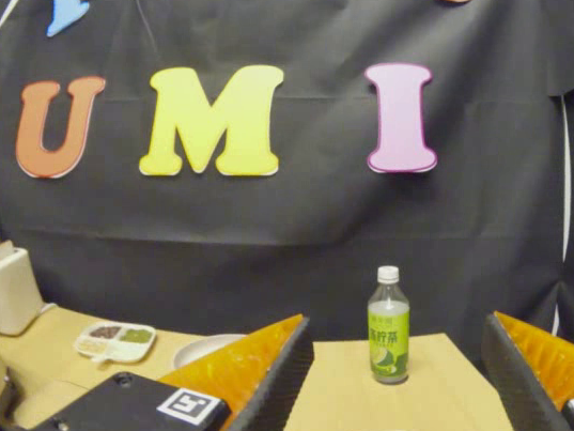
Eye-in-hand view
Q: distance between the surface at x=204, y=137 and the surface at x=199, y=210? The distance is about 19.2 cm.
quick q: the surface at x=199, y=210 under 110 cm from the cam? yes
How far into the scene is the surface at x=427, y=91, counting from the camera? 72.4 cm from the camera.
